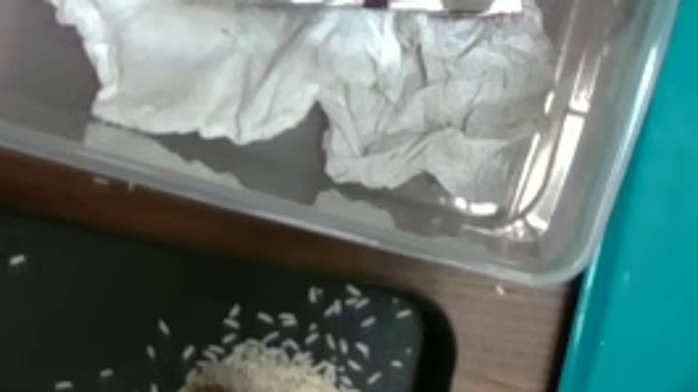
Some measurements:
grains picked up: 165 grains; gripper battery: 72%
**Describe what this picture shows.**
A clear plastic container holding crumpled white paper sits on a brown wood-look surface beside a dark tray with a pile of rice-like grains, with a teal surface at the right.

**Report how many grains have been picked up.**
165 grains have been picked up.

**Along the viewing direction, how far away is the spot at pixel (17, 53), in cm?**
37.5 centimeters

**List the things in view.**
Clear plastic container, crumpled white paper, dark tray, rice-like grains, brown wood-look surface, teal object

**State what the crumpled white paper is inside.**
The crumpled white paper is inside a clear plastic container.

**How far from the camera would you say the napkin at (214, 24) is, in cm?**
34.6 centimeters

**how far away is the spot at pixel (317, 164) from the camera in this shot
Use cm.**
36.3 centimeters

